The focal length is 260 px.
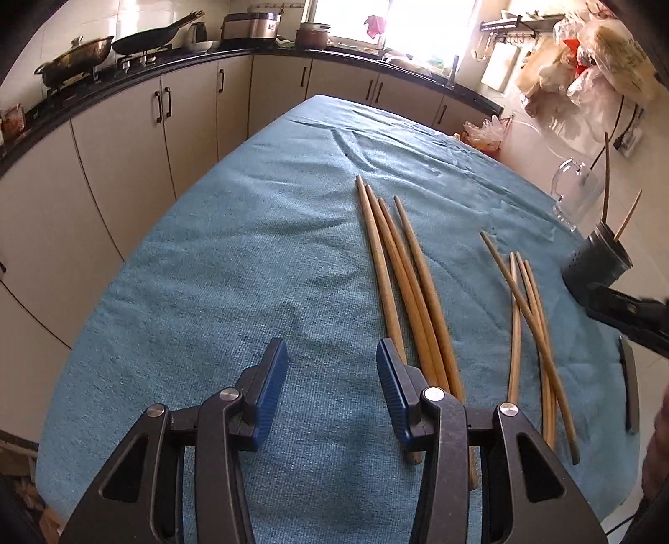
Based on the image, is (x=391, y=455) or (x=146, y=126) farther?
(x=146, y=126)

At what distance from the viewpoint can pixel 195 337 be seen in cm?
12.0

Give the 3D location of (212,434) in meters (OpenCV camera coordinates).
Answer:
(-0.035, 0.046, 0.060)

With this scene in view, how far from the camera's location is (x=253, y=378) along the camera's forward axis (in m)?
0.089

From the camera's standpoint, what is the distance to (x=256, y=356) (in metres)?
0.122

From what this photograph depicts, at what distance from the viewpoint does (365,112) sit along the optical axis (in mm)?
426

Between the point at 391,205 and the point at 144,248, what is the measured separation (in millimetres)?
212

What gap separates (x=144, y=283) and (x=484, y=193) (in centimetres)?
41.2

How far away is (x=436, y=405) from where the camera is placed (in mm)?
70

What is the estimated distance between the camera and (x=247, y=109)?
1.282 metres

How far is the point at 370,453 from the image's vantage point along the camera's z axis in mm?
103

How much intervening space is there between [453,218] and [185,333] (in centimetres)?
26.2

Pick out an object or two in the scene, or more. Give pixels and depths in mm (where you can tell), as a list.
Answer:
- stove [93,72]
- rice cooker [251,25]
- clear glass mug [577,197]
- dark flat strip [629,384]
- blue towel [251,259]: 158 mm

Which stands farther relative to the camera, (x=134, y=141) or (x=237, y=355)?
(x=134, y=141)

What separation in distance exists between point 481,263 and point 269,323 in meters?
0.196

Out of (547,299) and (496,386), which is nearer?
(496,386)

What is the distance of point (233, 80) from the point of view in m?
0.973

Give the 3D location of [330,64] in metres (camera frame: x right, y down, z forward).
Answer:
(-0.008, -1.154, 1.031)
